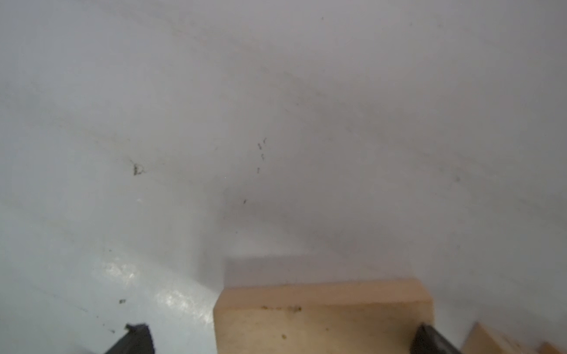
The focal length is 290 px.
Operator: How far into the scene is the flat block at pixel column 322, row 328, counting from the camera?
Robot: Approximately 4.0 inches.
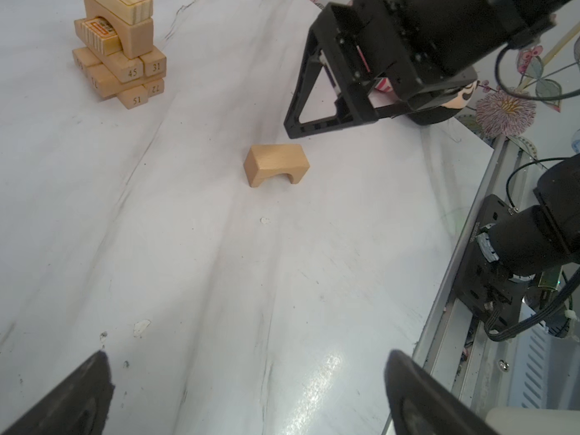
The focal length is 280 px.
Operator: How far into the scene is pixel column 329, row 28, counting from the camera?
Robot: Approximately 6.5 inches.
